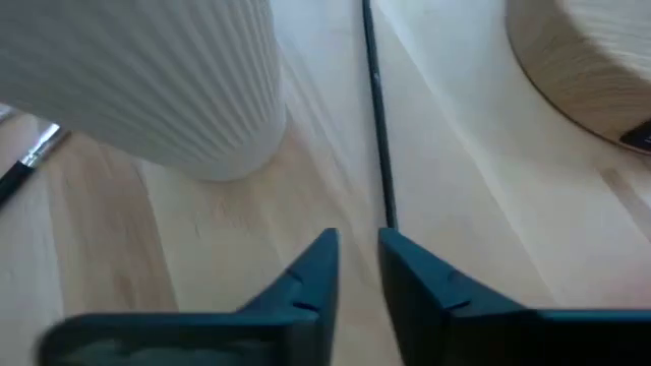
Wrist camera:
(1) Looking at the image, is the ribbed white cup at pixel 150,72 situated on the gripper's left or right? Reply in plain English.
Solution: To center on the ribbed white cup at pixel 150,72, the arm must translate left.
